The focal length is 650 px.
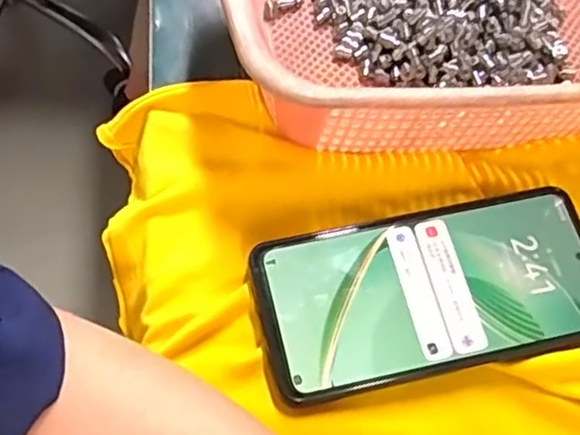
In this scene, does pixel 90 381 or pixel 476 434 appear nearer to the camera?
pixel 90 381

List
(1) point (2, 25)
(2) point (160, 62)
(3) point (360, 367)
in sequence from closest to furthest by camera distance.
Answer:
(3) point (360, 367) → (2) point (160, 62) → (1) point (2, 25)

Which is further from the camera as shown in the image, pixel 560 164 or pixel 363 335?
pixel 560 164

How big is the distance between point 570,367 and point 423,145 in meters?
0.127

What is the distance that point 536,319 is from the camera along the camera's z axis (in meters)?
0.301

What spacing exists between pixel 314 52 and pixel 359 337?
0.174 metres

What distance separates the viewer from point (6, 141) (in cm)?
124.3

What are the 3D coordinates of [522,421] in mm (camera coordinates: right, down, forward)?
(104, 91, 291)

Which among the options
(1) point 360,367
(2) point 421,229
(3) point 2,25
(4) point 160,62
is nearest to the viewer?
(1) point 360,367

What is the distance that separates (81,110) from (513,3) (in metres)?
1.055

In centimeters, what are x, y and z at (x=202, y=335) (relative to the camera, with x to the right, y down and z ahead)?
(-4.0, 5.4, 29.3)

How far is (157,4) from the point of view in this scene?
0.399 meters

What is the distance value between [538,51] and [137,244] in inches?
9.92

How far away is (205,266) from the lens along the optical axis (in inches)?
12.20

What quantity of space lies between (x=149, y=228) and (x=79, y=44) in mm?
1112

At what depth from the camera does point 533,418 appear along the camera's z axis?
0.292m

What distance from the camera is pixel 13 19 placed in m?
1.279

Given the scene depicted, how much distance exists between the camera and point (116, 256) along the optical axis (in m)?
0.321

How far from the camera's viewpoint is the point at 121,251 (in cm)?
32.1

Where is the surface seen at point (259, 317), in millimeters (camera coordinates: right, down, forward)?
(-14, 47, 299)

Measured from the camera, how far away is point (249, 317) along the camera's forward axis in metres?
0.299

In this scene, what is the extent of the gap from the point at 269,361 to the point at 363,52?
0.185m

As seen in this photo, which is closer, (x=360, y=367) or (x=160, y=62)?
(x=360, y=367)
